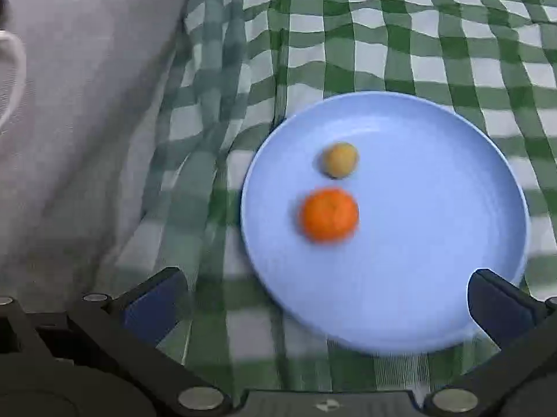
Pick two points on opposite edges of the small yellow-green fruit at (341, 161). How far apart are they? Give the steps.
Real size ≈ 2.7 cm
Endpoints: (320, 154), (356, 166)
Apparent size = √((356 − 320)² + (166 − 154)²) = 38 px
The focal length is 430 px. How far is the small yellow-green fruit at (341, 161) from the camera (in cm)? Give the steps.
Depth = focal length × real size / apparent size = 430 × 2.7 / 38 = 30.6 cm
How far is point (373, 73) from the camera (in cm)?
36.3
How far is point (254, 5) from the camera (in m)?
0.41
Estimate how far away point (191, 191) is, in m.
0.27
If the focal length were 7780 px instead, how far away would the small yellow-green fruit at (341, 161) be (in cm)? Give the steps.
Depth = focal length × real size / apparent size = 7780 × 2.7 / 38 = 552.8 cm
